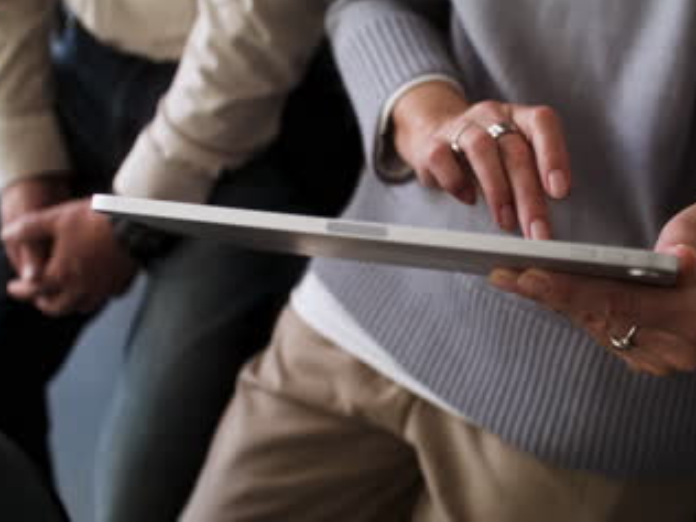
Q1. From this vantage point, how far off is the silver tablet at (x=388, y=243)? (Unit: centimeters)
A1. 50.1

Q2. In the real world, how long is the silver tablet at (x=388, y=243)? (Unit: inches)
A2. 10.4

